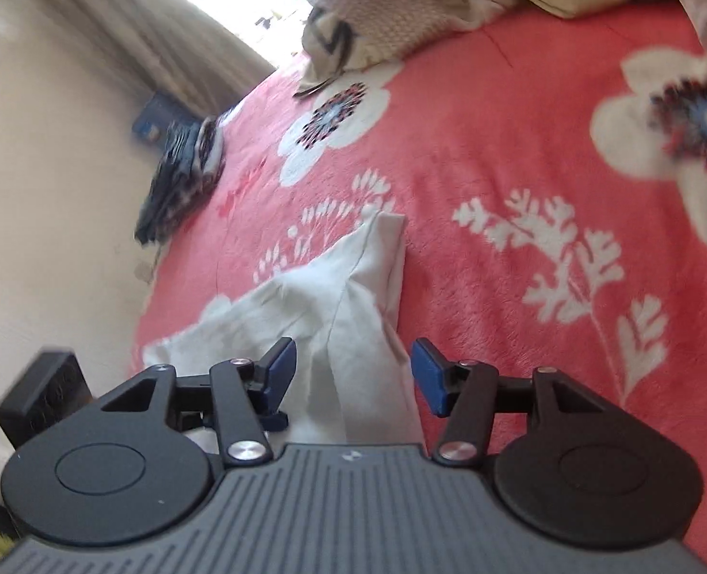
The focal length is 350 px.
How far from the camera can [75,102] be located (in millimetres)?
1232

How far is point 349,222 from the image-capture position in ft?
1.12

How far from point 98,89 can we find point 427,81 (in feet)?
6.36

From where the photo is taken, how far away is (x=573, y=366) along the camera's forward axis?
165mm

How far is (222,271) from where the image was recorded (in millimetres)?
483

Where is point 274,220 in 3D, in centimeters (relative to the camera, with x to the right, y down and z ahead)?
(-10.1, -8.4, 45.0)

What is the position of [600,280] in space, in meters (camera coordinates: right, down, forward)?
(0.143, -0.002, 0.172)

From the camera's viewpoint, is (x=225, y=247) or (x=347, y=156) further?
(x=225, y=247)

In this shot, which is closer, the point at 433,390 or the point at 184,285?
the point at 433,390

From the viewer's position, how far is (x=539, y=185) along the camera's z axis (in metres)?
0.23

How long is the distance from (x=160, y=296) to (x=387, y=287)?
54.9 centimetres

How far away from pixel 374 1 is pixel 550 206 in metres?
0.43

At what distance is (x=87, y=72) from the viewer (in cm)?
129.2

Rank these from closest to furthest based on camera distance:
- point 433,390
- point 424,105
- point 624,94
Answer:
point 433,390 → point 624,94 → point 424,105

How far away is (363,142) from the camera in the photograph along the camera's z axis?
1.302 feet

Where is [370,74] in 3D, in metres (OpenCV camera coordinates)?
(0.028, -0.327, 0.487)

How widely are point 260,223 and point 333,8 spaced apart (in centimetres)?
36.4

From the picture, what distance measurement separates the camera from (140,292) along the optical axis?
1.40 metres

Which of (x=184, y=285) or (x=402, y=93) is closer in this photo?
(x=402, y=93)

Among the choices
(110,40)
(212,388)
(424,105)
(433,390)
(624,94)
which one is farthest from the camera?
(110,40)

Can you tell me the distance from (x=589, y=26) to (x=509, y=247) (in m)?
0.29

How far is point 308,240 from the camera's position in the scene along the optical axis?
0.38 meters

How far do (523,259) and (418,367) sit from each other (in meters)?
0.13
